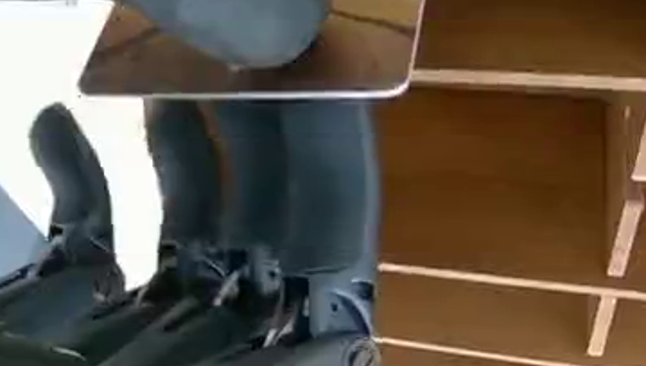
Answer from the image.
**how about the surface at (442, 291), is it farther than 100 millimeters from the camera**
yes

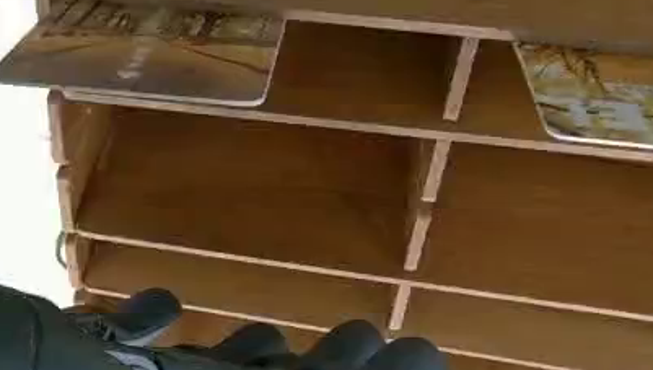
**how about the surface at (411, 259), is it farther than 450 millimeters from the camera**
no

